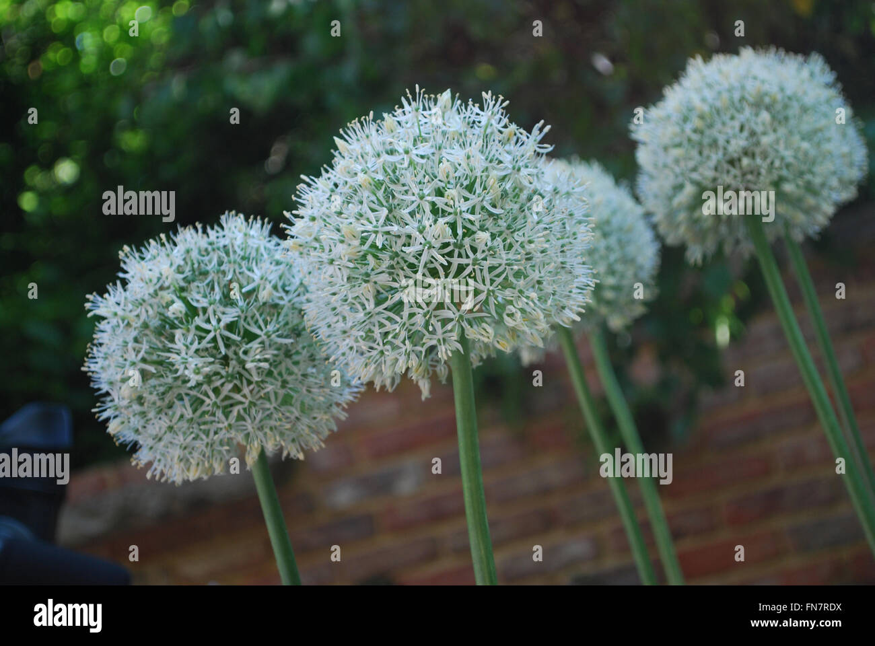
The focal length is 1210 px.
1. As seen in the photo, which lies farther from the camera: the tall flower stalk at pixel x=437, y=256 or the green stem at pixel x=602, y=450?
the green stem
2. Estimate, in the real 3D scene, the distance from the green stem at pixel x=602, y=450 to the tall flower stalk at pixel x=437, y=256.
17.4 cm
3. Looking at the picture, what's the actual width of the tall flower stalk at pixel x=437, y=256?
11.3 cm
